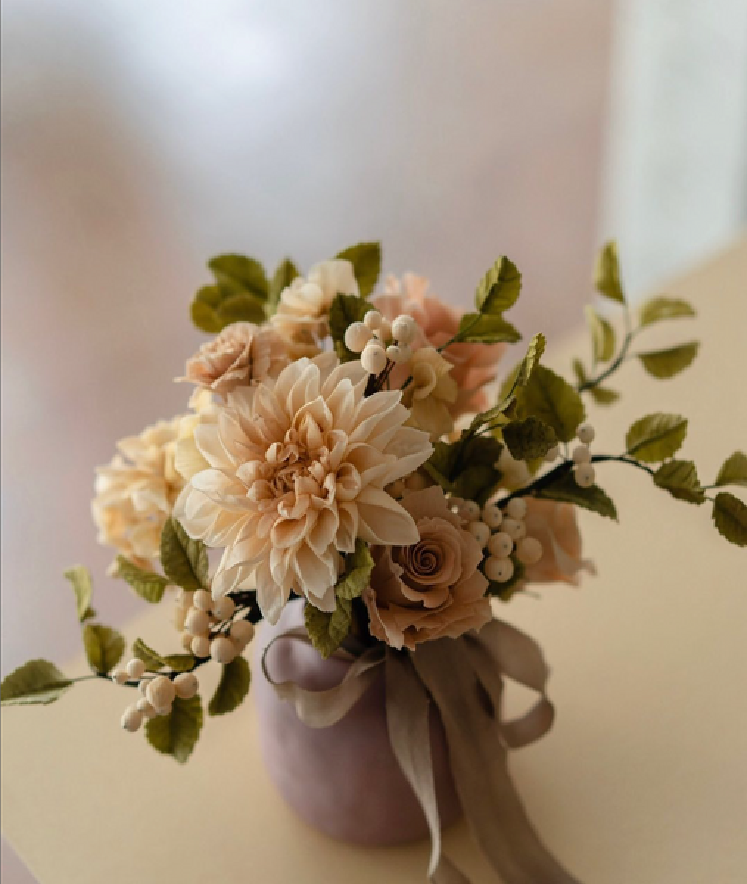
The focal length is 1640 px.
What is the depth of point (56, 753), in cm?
79.7
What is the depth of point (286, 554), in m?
0.607
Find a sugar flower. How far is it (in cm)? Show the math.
Pixel: (299, 479)
Edge pixels: (214, 594), (367, 376)
Size in the image = √((367 − 214)² + (594 − 376)²) = 266 px
Actual size ≈ 9.9 cm
Distance from the camera = focal length × actual size / size in the image = 1640 × 9.9 / 266 = 61.0 cm
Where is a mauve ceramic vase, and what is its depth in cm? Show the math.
Pixel: (341, 753)
Edge pixels: (258, 638), (411, 839)
Size in the image = √((411 − 258)² + (839 − 638)²) = 253 px
Actual size ≈ 11.1 cm
Distance from the camera = focal length × actual size / size in the image = 1640 × 11.1 / 253 = 72.0 cm
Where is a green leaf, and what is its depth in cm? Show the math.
Pixel: (579, 495)
Edge pixels: (542, 488), (616, 510)
Size in the image = √((616 − 542)² + (510 − 488)²) = 77 px
Actual size ≈ 3.2 cm
Distance from the camera = focal length × actual size / size in the image = 1640 × 3.2 / 77 = 68.2 cm
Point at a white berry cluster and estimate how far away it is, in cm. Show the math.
Pixel: (500, 535)
Edge pixels: (453, 497), (522, 563)
Size in the image = √((522 − 453)² + (563 − 497)²) = 95 px
Actual size ≈ 3.9 cm
Distance from the camera = focal length × actual size / size in the image = 1640 × 3.9 / 95 = 67.3 cm
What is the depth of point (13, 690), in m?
0.674
